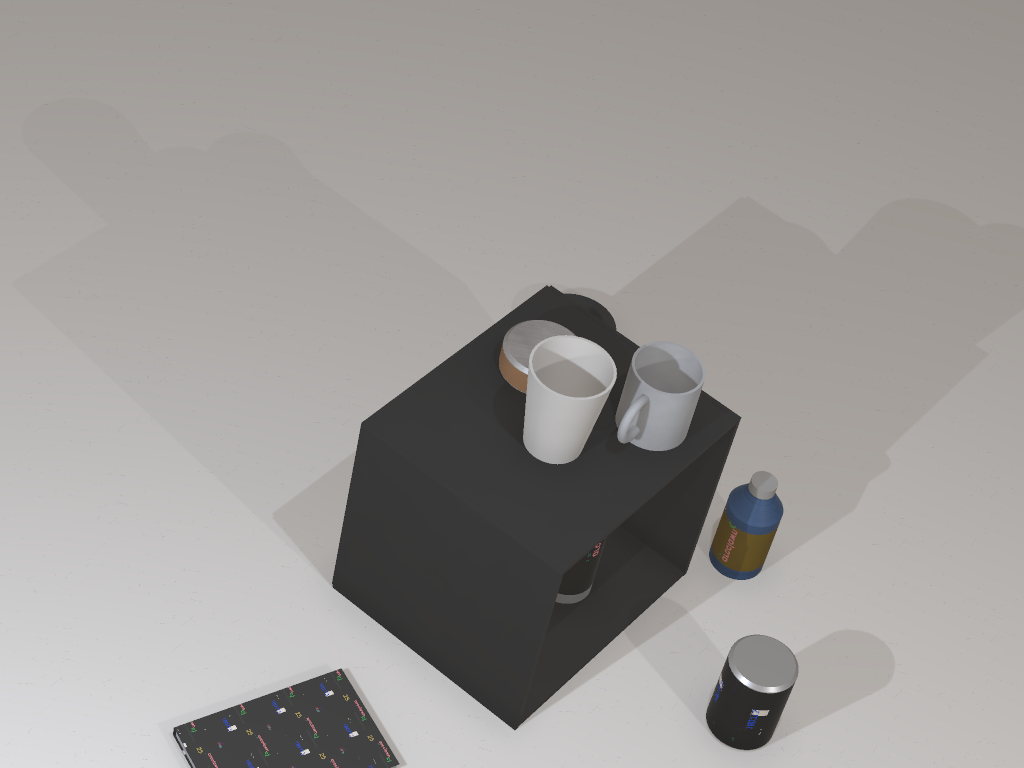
Question: Taking 1m as the threshold, is the book located at x=290, y=731 beyond it from the camera?
Answer: Yes.

Question: Estimate how far from the lens the bottle located at x=747, y=528 is. Answer in metres.
Answer: 2.59m.

Question: How far off is the mug located at x=659, y=396 from whoever took this picture? Answer in metres.
Answer: 2.35m.

